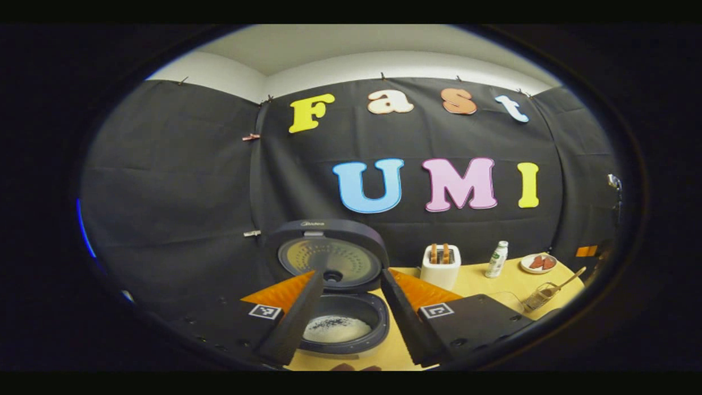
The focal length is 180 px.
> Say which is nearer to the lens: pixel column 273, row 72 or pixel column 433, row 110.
pixel column 433, row 110
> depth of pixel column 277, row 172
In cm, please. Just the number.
97.3
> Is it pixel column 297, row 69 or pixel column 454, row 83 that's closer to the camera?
pixel column 454, row 83
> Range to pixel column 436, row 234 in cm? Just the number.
77.5
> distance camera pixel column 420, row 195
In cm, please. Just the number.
78.6
